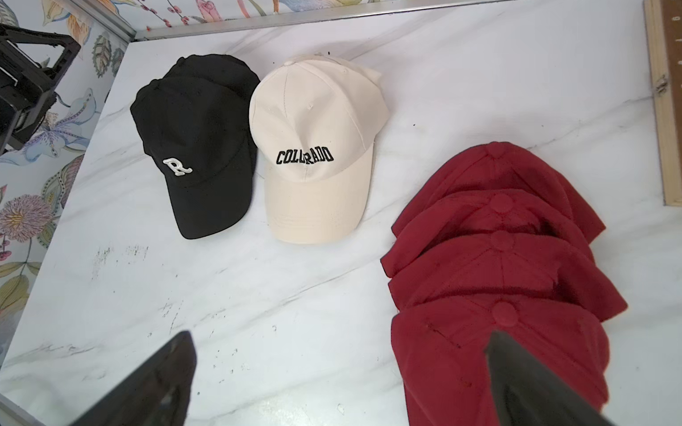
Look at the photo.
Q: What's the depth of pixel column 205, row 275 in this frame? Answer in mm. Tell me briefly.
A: Looks like 473 mm.
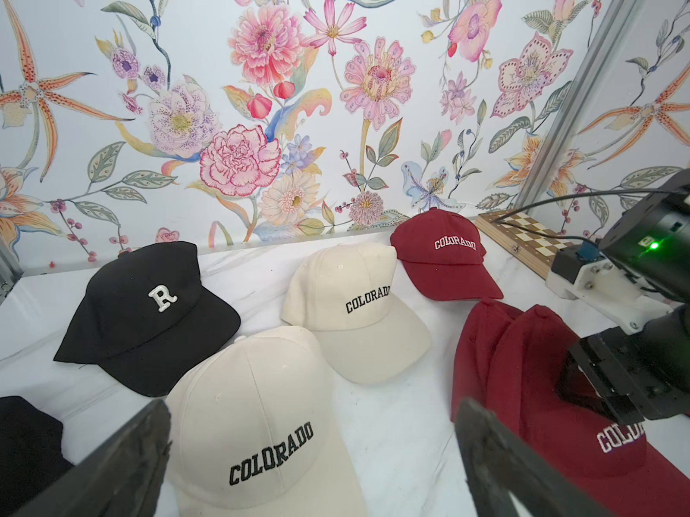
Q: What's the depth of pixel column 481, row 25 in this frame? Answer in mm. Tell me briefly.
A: Looks like 574 mm.
